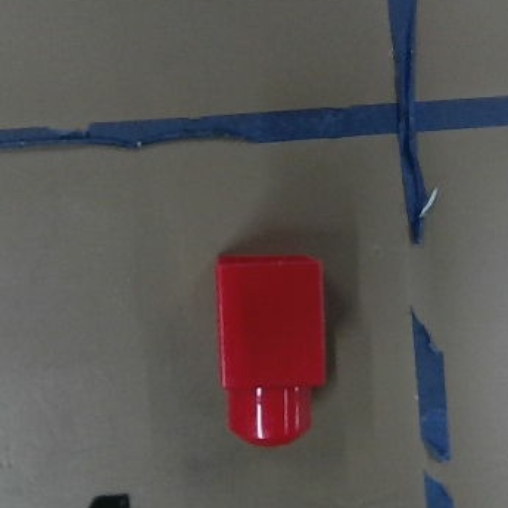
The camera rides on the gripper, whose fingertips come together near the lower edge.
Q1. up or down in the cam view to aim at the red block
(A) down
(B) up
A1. B

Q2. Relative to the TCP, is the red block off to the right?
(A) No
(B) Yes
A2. A

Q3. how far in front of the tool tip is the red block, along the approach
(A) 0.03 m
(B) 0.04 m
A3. B

